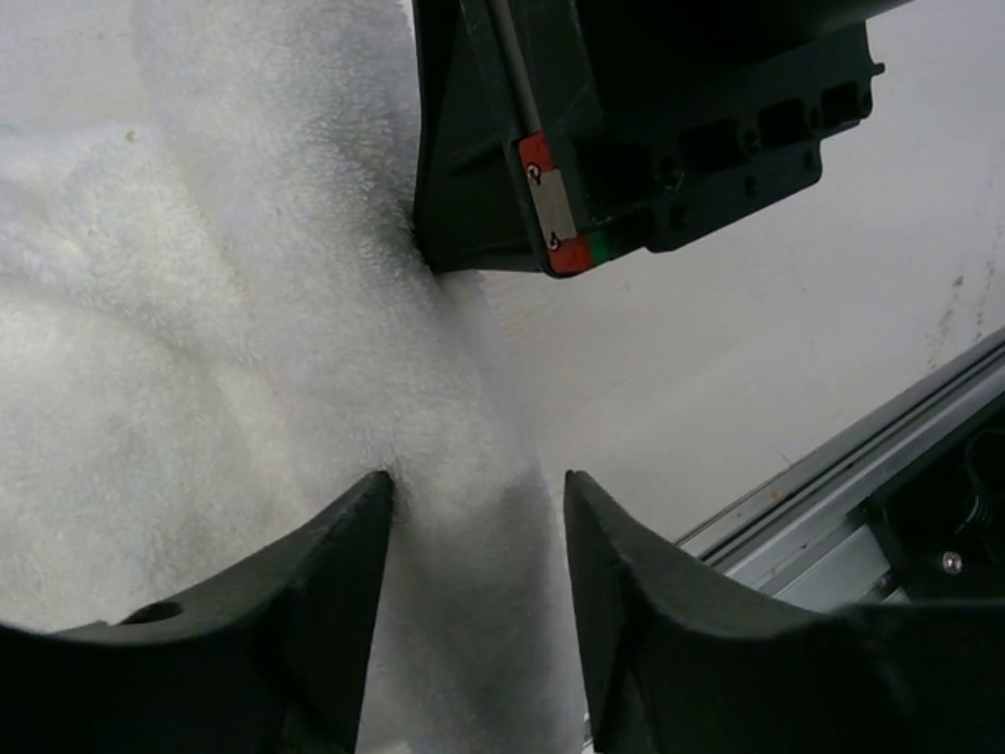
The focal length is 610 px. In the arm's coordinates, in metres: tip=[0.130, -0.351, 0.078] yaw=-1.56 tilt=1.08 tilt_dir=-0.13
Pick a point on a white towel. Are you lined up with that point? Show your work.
White towel: pixel (231, 338)
Spot straight below the gripper: (471, 485)
Offset right in the picture ~ -0.068 m
Offset up in the picture ~ 0.048 m
Picture right, in the arm's axes = (cos(yaw), sin(yaw)) = (cos(-1.56), sin(-1.56)) = (0.011, -1.000)
Picture up, in the arm's axes = (-sin(yaw), cos(yaw)) = (1.000, 0.011)
Move = offset right * picture right + offset up * picture up = -0.068 * (0.011, -1.000) + 0.048 * (1.000, 0.011) = (0.047, 0.069) m
Target = tip + move = (0.130, -0.351) + (0.047, 0.069) = (0.177, -0.282) m
Length of the move = sqrt(0.047**2 + 0.069**2) = 0.083 m
Lined up (within 0.02 m)? 0.083 >= 0.02, so no
